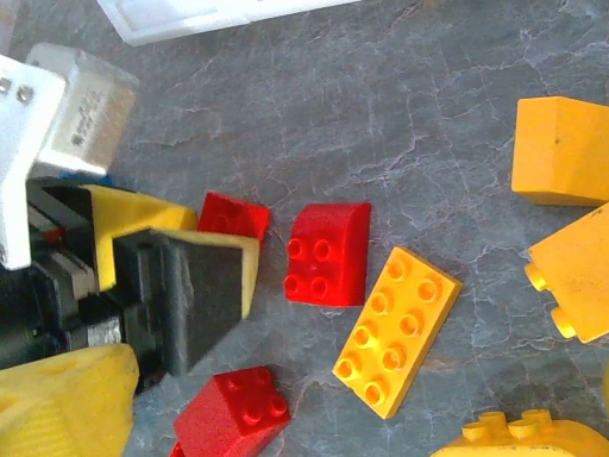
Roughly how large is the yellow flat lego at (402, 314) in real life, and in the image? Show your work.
True size ≈ 6.2 cm
Edge pixels: (359, 398), (429, 264)
Size in the image = √((429 - 359)² + (398 - 264)²) = 151 px
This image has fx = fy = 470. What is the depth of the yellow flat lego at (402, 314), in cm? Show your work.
Depth = focal length · true size / size in the image = 470 · 6.2 / 151 = 19.3 cm
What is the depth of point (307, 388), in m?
0.22
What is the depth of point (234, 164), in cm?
27.7
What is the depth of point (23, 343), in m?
0.16
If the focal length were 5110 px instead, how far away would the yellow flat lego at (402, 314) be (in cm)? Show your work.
Depth = focal length · true size / size in the image = 5110 · 6.2 / 151 = 209.8 cm
